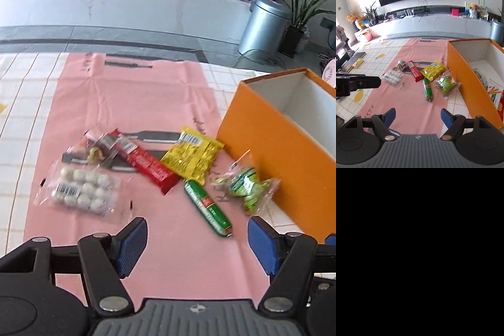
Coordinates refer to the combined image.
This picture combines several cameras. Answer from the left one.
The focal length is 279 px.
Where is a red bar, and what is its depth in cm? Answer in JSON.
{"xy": [148, 164], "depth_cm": 36.0}
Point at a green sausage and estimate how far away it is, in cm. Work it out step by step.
Location: (208, 209)
Edge pixels: (186, 180), (229, 235)
Size in pixels = sqrt((229 - 186)^2 + (235 - 180)^2) = 70 px
Actual size: about 8.9 cm
Depth = focal length * actual size / size in pixels = 279 * 8.9 / 70 = 35.5 cm
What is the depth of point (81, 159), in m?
0.351
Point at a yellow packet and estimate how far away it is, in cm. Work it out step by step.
Location: (191, 155)
Edge pixels: (172, 145), (211, 165)
Size in pixels = sqrt((211 - 172)^2 + (165 - 145)^2) = 44 px
Actual size: about 6.3 cm
Depth = focal length * actual size / size in pixels = 279 * 6.3 / 44 = 39.9 cm
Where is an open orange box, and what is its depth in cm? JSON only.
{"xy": [271, 149], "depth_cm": 36.9}
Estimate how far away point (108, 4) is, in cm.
144.7
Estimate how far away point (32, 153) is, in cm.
33.4
